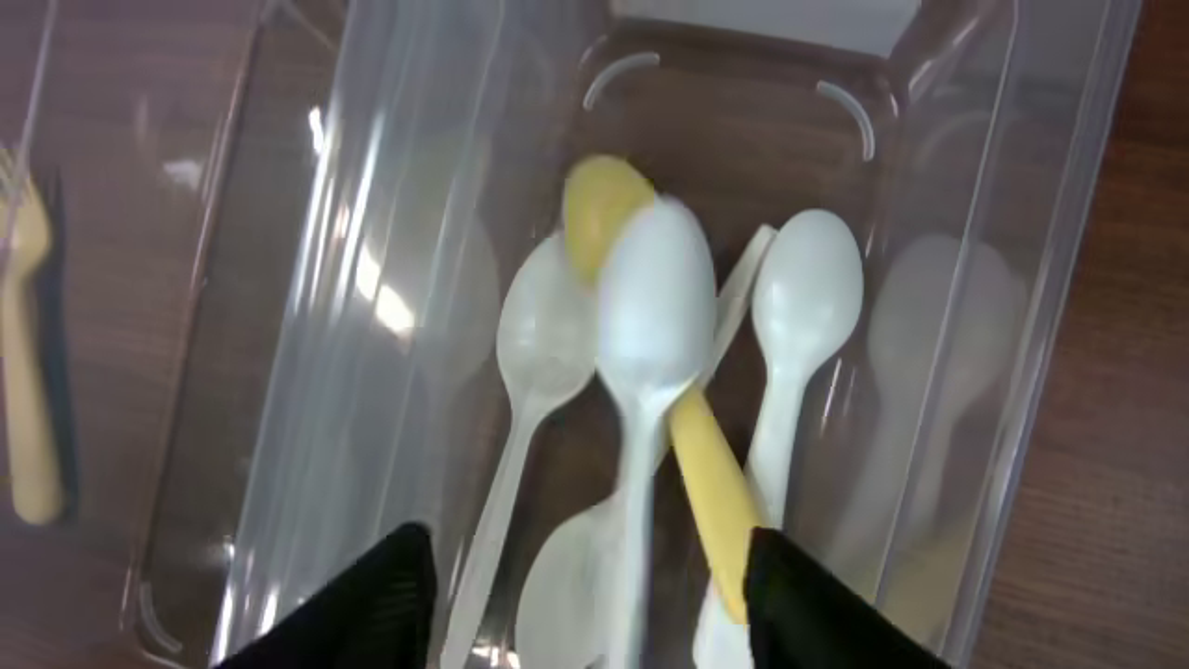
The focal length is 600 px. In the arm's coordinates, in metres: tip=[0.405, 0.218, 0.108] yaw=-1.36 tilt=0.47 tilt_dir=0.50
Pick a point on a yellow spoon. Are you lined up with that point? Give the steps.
Yellow spoon: at (608, 192)
Spot straight below the gripper: (639, 439)
Error right in the image ≈ -0.008 m
Error up in the image ≈ 0.078 m
Image right, in the arm's axes = (cos(yaw), sin(yaw)) = (cos(-1.36), sin(-1.36)) = (0.209, -0.978)
Image up, in the arm's axes = (-sin(yaw), cos(yaw)) = (0.978, 0.209)
Move = error right × image right + error up × image up = -0.008 × (0.209, -0.978) + 0.078 × (0.978, 0.209) = (0.075, 0.024) m
Goal = tip + move = (0.405, 0.218) + (0.075, 0.024) = (0.480, 0.242) m
Length of the move = √(0.075² + 0.024²) = 0.079 m
Lined up (within 0.02 m)? 0.079 ≥ 0.02, so no
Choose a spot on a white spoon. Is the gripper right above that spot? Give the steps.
White spoon: at (807, 300)
Spot straight below the gripper: (639, 439)
Error right in the image ≈ 0.054 m
Error up in the image ≈ 0.048 m
Image right, in the arm's axes = (cos(yaw), sin(yaw)) = (cos(-1.36), sin(-1.36)) = (0.209, -0.978)
Image up, in the arm's axes = (-sin(yaw), cos(yaw)) = (0.978, 0.209)
Move = error right × image right + error up × image up = 0.054 × (0.209, -0.978) + 0.048 × (0.978, 0.209) = (0.058, -0.043) m
Goal = tip + move = (0.405, 0.218) + (0.058, -0.043) = (0.463, 0.175) m
Length of the move = √(0.058² + (-0.043)²) = 0.072 m
Lined up (within 0.02 m)? 0.072 ≥ 0.02, so no
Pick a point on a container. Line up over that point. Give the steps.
Container: at (911, 114)
Spot straight below the gripper: (639, 439)
Error right in the image ≈ 0.089 m
Error up in the image ≈ 0.111 m
Image right, in the arm's axes = (cos(yaw), sin(yaw)) = (cos(-1.36), sin(-1.36)) = (0.209, -0.978)
Image up, in the arm's axes = (-sin(yaw), cos(yaw)) = (0.978, 0.209)
Move = error right × image right + error up × image up = 0.089 × (0.209, -0.978) + 0.111 × (0.978, 0.209) = (0.127, -0.064) m
Goal = tip + move = (0.405, 0.218) + (0.127, -0.064) = (0.532, 0.154) m
Length of the move = √(0.127² + (-0.064)²) = 0.142 m
Lined up to begin with (within 0.02 m)? 0.142 ≥ 0.02, so no
